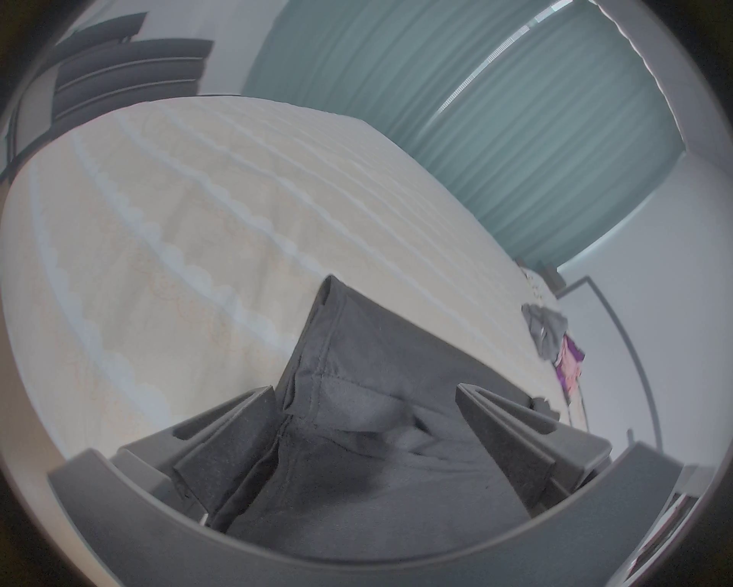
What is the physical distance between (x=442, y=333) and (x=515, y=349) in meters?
0.281

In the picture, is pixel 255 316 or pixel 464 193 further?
pixel 464 193

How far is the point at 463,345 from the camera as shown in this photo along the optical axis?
9.81 inches

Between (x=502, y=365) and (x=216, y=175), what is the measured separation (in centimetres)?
48.7

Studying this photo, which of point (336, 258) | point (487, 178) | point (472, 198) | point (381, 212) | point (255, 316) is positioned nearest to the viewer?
point (255, 316)

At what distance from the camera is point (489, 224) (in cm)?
140.6

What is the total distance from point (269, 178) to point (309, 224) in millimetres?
85

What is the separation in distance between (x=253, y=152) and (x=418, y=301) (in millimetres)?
300

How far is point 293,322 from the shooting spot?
0.140 m

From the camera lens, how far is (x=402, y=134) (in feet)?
3.872

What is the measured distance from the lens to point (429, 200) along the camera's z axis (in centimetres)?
57.5

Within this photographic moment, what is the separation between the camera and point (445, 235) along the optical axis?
45.8 centimetres

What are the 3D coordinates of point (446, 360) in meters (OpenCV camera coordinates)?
(0.084, 0.069, 0.190)

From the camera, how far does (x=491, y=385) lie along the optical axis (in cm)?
21.6

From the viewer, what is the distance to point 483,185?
1236 mm

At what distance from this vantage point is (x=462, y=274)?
15.25 inches

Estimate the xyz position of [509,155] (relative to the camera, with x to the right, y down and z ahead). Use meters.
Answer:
(1.016, -0.976, 1.023)

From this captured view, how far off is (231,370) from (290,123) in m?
0.501

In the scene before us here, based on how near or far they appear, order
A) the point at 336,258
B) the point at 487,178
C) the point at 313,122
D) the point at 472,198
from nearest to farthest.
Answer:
the point at 336,258
the point at 313,122
the point at 487,178
the point at 472,198

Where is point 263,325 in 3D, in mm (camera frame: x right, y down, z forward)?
(-70, 21, 126)

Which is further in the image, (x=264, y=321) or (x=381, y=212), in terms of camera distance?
(x=381, y=212)

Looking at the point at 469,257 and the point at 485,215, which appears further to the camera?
the point at 485,215

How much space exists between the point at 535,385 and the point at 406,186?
2.014 feet
